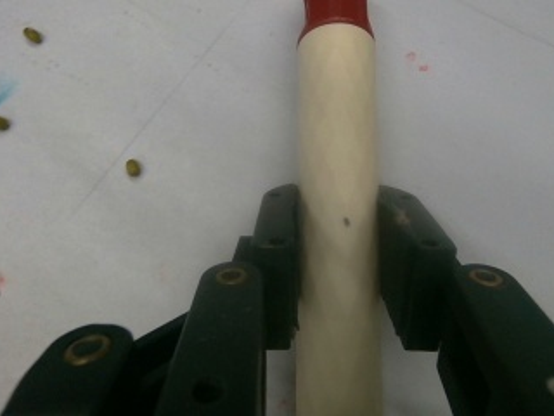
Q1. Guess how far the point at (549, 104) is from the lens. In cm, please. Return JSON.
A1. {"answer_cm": 12.2}

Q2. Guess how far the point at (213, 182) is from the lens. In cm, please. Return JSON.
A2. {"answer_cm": 11.7}

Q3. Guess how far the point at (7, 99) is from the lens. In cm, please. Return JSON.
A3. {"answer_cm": 12.7}

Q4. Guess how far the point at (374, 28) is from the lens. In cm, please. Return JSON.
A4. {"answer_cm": 13.2}

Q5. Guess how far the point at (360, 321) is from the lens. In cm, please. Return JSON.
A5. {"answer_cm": 8.0}

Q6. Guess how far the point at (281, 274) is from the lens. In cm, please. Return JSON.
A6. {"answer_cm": 7.3}

